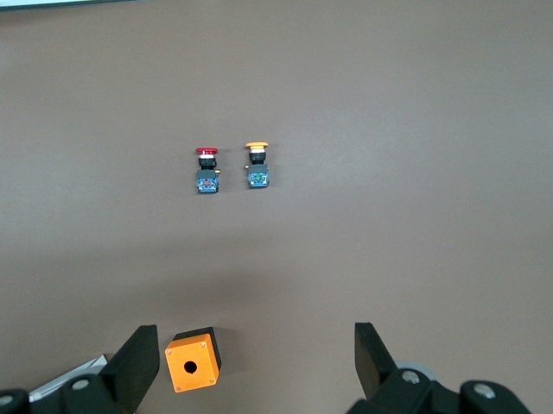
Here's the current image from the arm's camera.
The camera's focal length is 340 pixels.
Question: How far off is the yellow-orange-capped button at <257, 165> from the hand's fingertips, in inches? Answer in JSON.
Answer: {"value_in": 17.2}

